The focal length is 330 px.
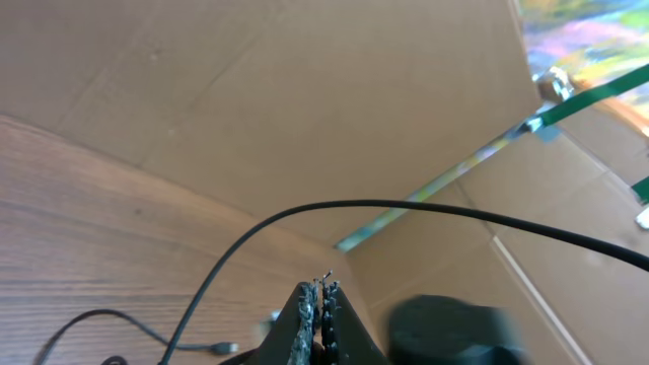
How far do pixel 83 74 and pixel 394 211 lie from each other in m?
0.892

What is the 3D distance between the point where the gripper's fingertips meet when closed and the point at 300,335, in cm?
3.2

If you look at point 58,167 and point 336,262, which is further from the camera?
point 336,262

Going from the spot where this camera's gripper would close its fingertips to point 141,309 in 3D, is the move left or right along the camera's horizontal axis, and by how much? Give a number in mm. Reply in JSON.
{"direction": "left", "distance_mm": 275}

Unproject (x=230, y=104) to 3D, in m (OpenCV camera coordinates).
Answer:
(-0.181, -0.149, 0.627)

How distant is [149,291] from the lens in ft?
1.701

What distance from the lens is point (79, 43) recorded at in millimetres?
479

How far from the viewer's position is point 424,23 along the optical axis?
0.621 m

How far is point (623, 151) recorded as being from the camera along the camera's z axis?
0.794 m

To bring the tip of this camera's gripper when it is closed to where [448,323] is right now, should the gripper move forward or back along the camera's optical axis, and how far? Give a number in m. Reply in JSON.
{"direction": "forward", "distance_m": 0.083}

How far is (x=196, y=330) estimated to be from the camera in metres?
0.541

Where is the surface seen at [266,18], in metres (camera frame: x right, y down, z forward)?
(-0.096, -0.268, 0.534)

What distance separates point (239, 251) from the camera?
2.444 feet

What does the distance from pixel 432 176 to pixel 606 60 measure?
54.6 centimetres

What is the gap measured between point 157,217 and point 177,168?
0.394 ft

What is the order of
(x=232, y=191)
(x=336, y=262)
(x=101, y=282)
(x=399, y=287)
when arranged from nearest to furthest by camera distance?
(x=101, y=282) < (x=232, y=191) < (x=399, y=287) < (x=336, y=262)

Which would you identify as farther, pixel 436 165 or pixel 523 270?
pixel 436 165

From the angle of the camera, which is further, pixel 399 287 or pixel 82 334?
pixel 399 287

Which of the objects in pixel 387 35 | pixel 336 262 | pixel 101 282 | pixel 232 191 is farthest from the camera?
pixel 336 262

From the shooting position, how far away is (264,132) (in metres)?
0.695

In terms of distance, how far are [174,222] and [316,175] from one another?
13.80 inches

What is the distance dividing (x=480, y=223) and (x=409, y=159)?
0.927ft

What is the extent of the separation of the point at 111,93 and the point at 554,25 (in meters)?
1.202

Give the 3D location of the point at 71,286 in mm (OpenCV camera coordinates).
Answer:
(-340, 138, 436)

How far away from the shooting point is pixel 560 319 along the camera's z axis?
756mm

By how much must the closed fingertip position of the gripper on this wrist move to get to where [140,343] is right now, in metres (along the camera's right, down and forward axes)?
(-0.260, 0.192, 0.366)

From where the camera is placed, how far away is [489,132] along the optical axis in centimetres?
93.2
